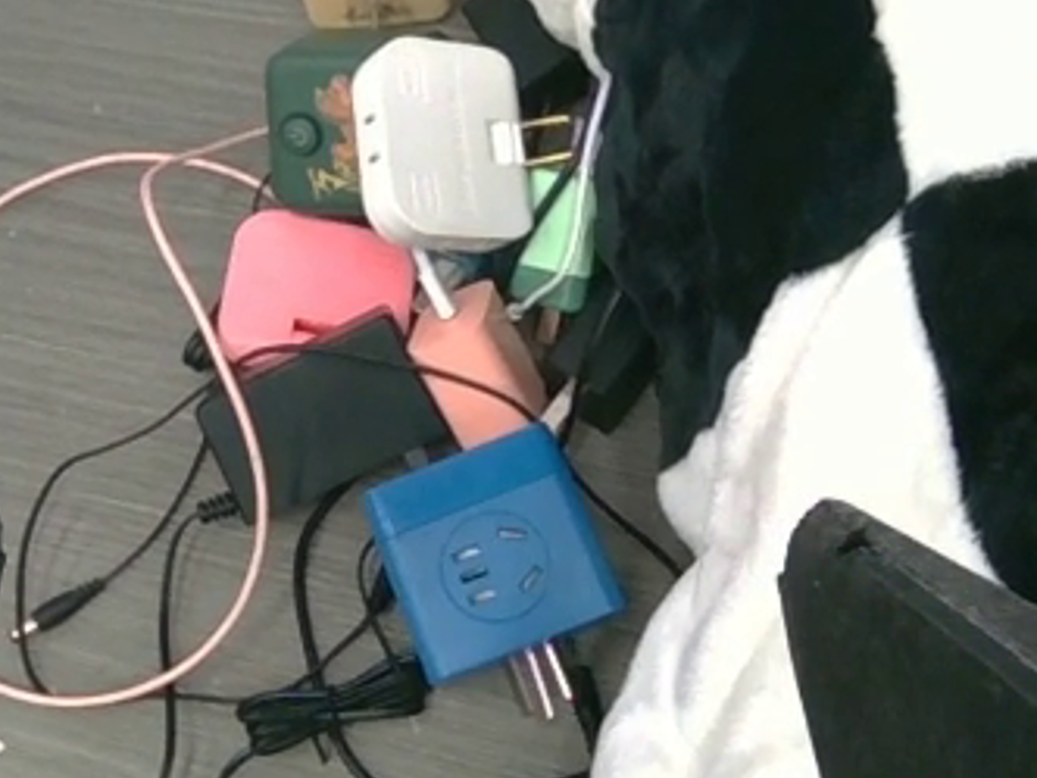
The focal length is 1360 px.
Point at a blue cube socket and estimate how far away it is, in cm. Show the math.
Position in the image: (498, 563)
Opposite edges: (395, 590), (590, 514)
Apparent span = √((590 - 395)² + (590 - 514)²) = 209 px
Real span ≈ 5.9 cm
Depth = focal length × real span / apparent span = 1360 × 5.9 / 209 = 38.4 cm
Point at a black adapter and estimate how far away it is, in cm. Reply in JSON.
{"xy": [342, 404], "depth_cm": 43.1}
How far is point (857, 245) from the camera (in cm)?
29.0
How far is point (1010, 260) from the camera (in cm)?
27.1
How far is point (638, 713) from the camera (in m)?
0.353
